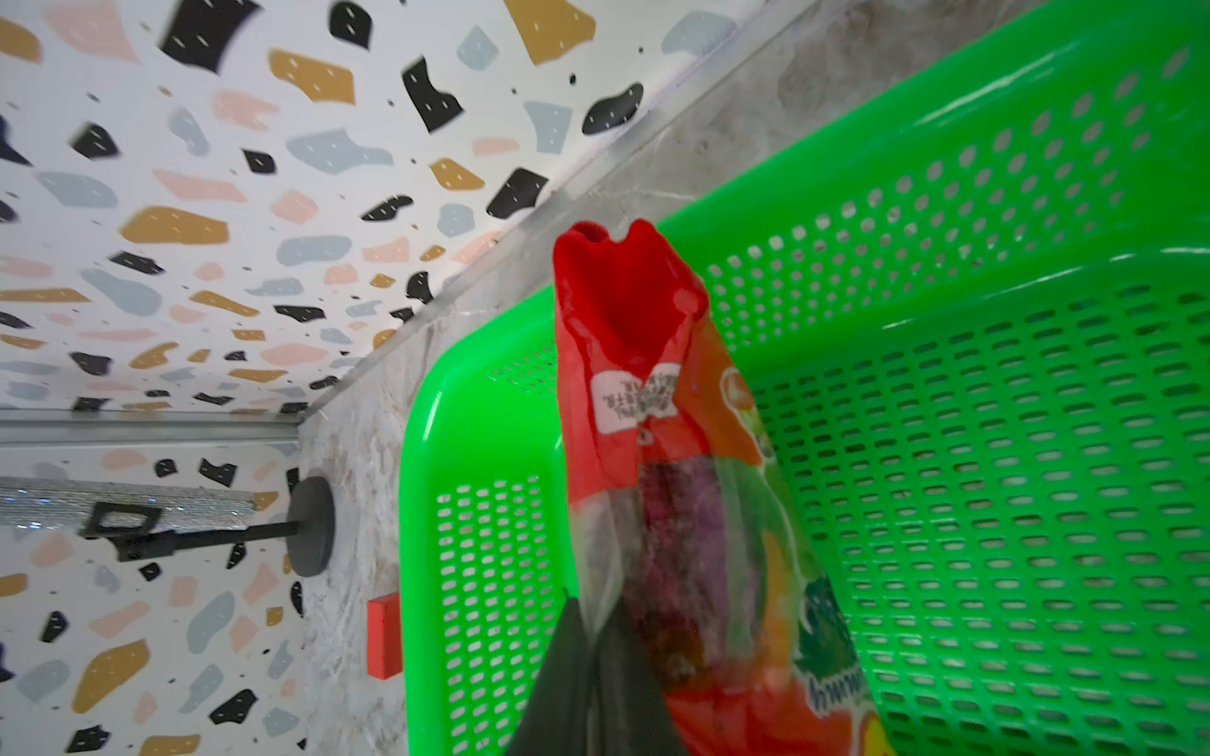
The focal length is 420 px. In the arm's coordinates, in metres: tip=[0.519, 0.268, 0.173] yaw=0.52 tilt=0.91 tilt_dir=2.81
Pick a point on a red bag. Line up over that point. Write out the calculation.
Red bag: at (691, 542)
Where the gripper would land: (790, 534)
Error right in the image ≈ 0.024 m, ignoring height (the point only appears left of the landing spot because of the viewpoint)
Error up in the image ≈ 0.018 m
Image right, in the arm's axes = (cos(yaw), sin(yaw)) = (cos(0.52), sin(0.52)) = (0.868, 0.497)
Image up, in the arm's axes = (-sin(yaw), cos(yaw)) = (-0.497, 0.868)
Move = error right × image right + error up × image up = 0.024 × (0.868, 0.497) + 0.018 × (-0.497, 0.868) = (0.012, 0.028) m
New position = tip + move = (0.519, 0.268) + (0.012, 0.028) = (0.531, 0.296) m
Length of the move = √(0.012² + 0.028²) = 0.030 m
Lined up already (within 0.02 m)? 0.030 ≥ 0.02, so no
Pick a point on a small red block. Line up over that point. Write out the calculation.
Small red block: at (384, 639)
Where the gripper would land: (790, 534)
Error right in the image ≈ -0.332 m
Error up in the image ≈ -0.115 m
Image right, in the arm's axes = (cos(yaw), sin(yaw)) = (cos(0.52), sin(0.52)) = (0.868, 0.497)
Image up, in the arm's axes = (-sin(yaw), cos(yaw)) = (-0.497, 0.868)
Move = error right × image right + error up × image up = -0.332 × (0.868, 0.497) + (-0.115) × (-0.497, 0.868) = (-0.231, -0.265) m
New position = tip + move = (0.519, 0.268) + (-0.231, -0.265) = (0.288, 0.003) m
Length of the move = √((-0.231)² + (-0.265)²) = 0.352 m
Lined up already (within 0.02 m)? 0.352 ≥ 0.02, so no
